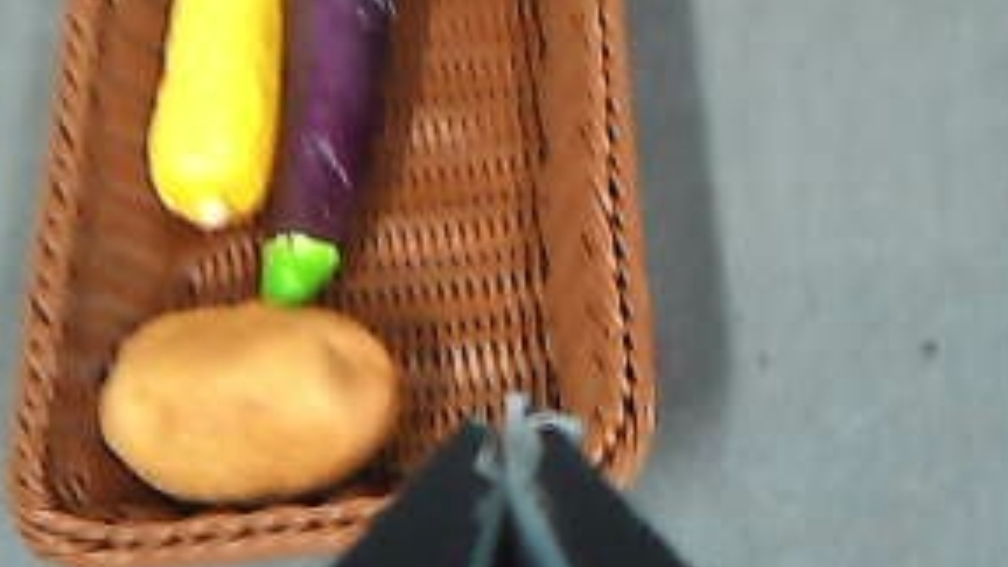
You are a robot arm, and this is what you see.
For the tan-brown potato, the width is 6.0 centimeters.
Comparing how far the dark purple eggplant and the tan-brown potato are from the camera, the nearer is the tan-brown potato.
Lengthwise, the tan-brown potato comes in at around 9.0 centimeters.
